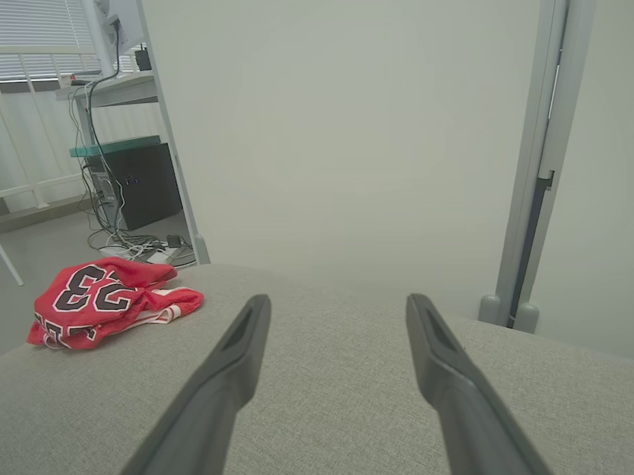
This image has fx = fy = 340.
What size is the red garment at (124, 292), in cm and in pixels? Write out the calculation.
Physical size ≈ 20.8 cm
Opposite edges: (33, 323), (175, 275)
Apparent size = √((175 − 33)² + (323 − 275)²) = 150 px
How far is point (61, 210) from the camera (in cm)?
282.8
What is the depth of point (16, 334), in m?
1.29
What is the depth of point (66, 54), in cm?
262.9
